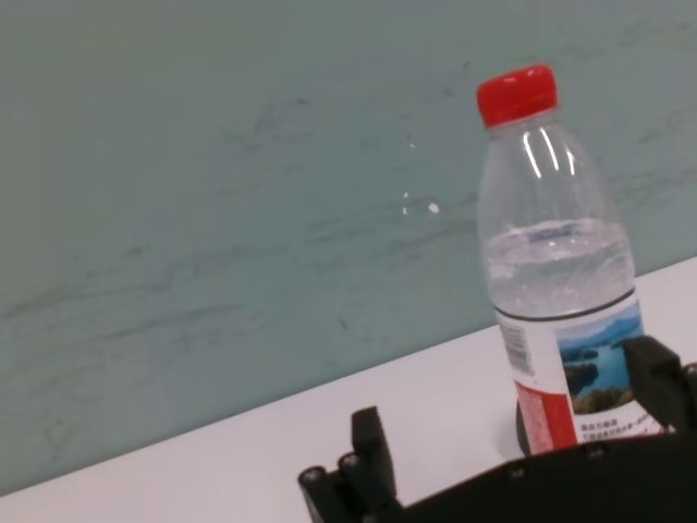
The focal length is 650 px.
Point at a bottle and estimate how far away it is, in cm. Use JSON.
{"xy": [558, 260], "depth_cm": 27.3}
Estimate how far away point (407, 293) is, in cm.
58.8
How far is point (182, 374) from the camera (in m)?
0.56
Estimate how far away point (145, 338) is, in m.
0.55
